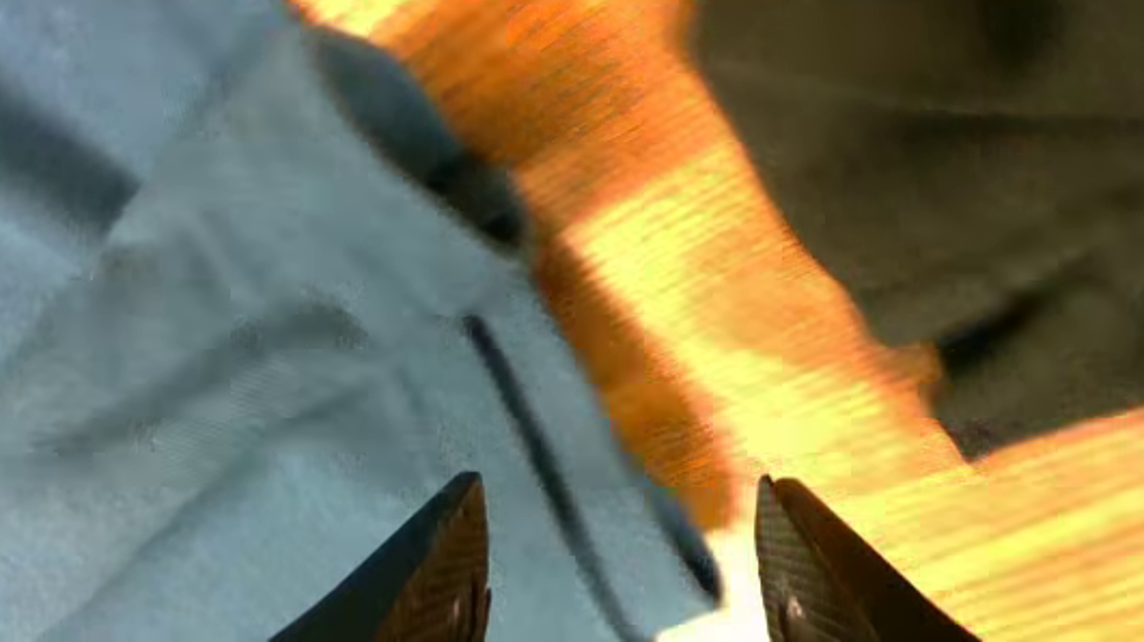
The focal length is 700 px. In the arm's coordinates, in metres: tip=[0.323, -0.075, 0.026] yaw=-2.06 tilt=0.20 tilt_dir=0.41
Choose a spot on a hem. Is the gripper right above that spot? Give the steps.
Hem: at (569, 492)
Going straight down, the gripper lands at: (669, 379)
Error right in the image ≈ -0.019 m
Error up in the image ≈ -0.027 m
Image right, in the arm's axes = (cos(yaw), sin(yaw)) = (cos(-2.06), sin(-2.06)) = (-0.470, -0.883)
Image up, in the arm's axes = (-sin(yaw), cos(yaw)) = (0.883, -0.470)
Move = error right · image right + error up · image up = -0.019 · (-0.470, -0.883) + (-0.027) · (0.883, -0.470) = (-0.015, 0.029) m
Target = tip + move = (0.323, -0.075) + (-0.015, 0.029) = (0.308, -0.046) m
Distance to move = √((-0.015)² + 0.029²) = 0.033 m
Lined up (within 0.02 m)? 0.033 ≥ 0.02, so no
